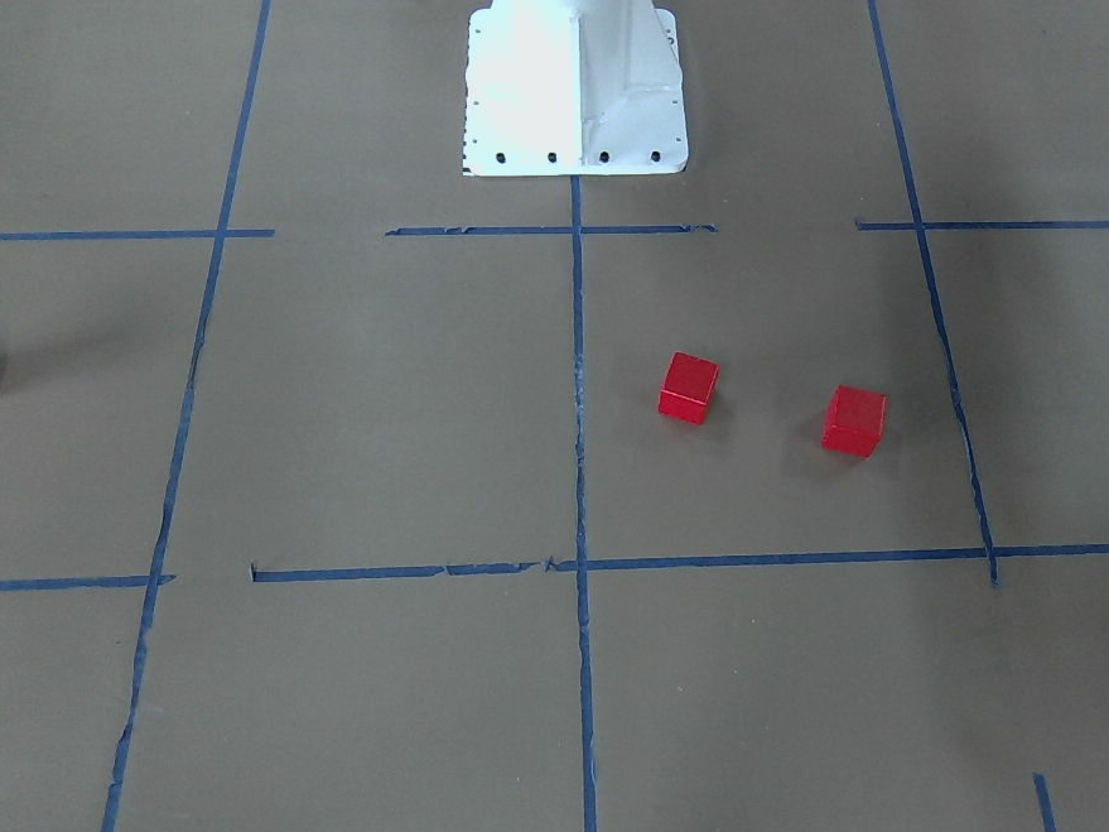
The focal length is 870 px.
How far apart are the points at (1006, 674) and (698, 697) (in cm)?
28.8
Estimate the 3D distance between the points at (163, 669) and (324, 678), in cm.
14.5
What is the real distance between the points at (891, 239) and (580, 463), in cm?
45.8
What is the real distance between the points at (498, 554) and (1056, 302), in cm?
68.1
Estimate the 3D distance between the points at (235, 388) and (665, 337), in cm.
45.0
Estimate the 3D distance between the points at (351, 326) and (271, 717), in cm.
40.4
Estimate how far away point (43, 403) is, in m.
0.881
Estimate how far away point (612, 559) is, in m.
0.837
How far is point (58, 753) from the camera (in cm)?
74.9
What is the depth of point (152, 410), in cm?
88.4
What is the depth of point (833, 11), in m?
1.156
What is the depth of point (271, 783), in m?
0.746
